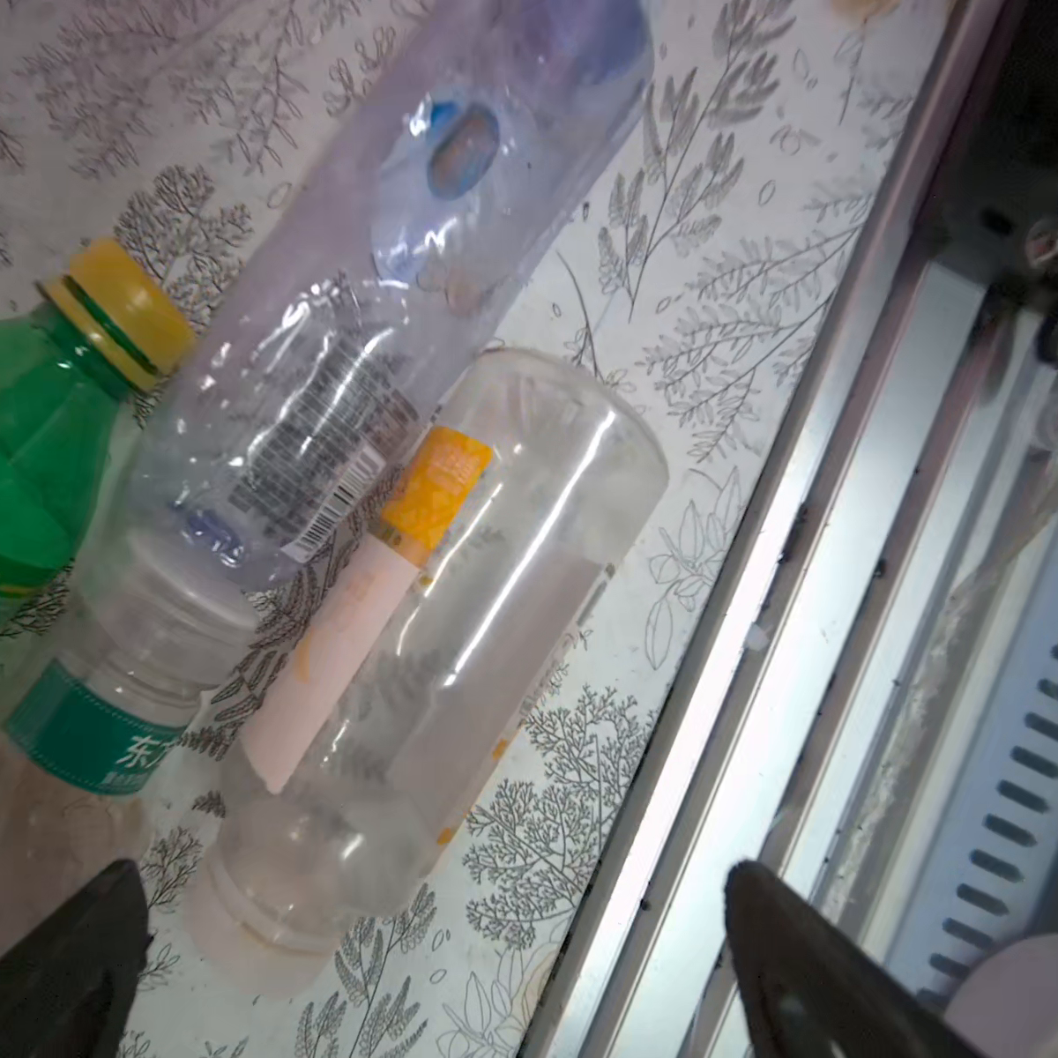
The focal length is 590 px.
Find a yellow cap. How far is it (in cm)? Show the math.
Position in the image: (108, 299)
Edge pixels: (90, 343), (154, 283)
Apparent size = √((154 - 90)² + (343 - 283)²) = 88 px
Real size ≈ 2.0 cm
Depth = focal length · real size / apparent size = 590 · 2.0 / 88 = 13.4 cm
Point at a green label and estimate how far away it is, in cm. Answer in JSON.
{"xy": [79, 736], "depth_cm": 13.0}
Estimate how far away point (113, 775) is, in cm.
13.6
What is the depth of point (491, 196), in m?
0.138
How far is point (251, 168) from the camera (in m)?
0.179
